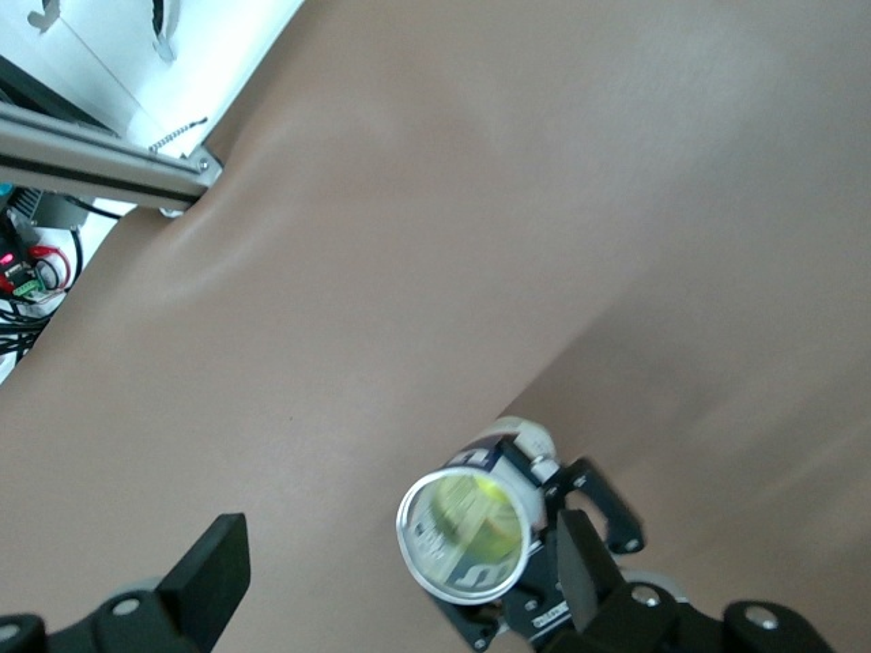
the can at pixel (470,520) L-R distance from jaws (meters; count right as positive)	0.032
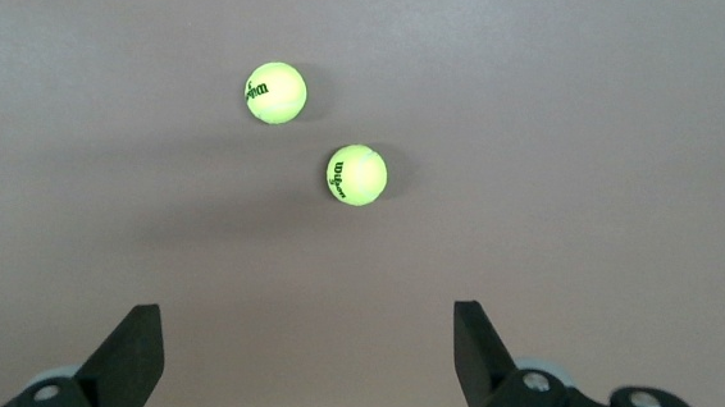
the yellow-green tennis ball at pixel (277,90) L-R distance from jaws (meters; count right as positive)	-0.053
